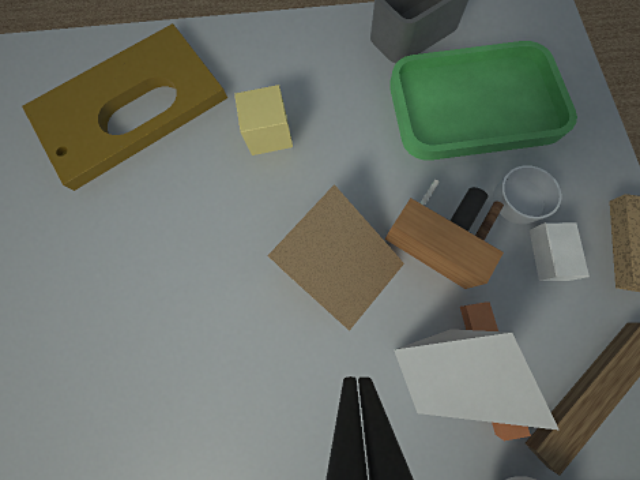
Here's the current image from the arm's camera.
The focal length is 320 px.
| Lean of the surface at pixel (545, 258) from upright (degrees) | 1 |
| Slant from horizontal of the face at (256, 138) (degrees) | 90 |
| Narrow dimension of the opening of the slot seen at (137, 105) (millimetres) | 47 |
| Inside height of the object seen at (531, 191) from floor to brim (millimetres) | 19 |
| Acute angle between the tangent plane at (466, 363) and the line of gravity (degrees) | 28 |
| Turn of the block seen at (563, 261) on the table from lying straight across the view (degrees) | 90 |
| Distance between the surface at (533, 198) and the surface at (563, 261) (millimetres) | 67 |
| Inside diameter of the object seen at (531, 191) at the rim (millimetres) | 47 |
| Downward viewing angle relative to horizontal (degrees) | 75 |
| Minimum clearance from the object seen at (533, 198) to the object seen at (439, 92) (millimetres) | 28 |
